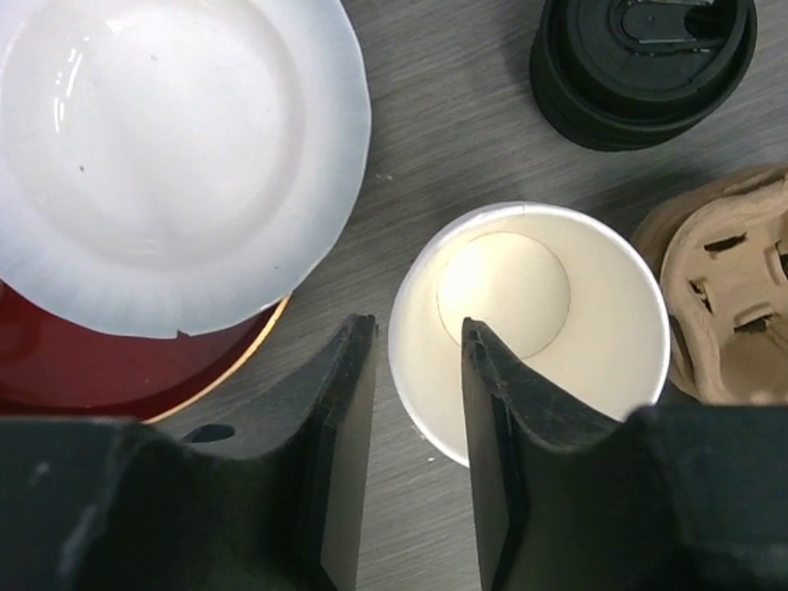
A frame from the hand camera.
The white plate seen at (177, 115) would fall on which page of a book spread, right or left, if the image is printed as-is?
left

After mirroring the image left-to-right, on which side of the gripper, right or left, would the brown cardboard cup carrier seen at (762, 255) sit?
left

